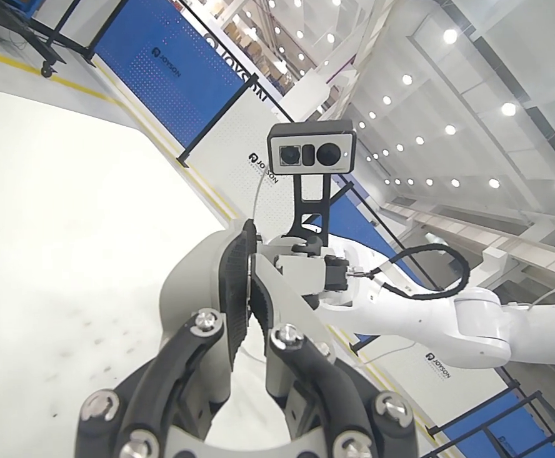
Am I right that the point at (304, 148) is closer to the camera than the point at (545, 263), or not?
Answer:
yes
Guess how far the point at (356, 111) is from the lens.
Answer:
7.07 m
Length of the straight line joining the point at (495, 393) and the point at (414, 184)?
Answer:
4.96 m
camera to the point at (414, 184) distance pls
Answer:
7.18 m
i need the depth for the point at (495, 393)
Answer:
3.14 m
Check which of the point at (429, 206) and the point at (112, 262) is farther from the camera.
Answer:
the point at (429, 206)
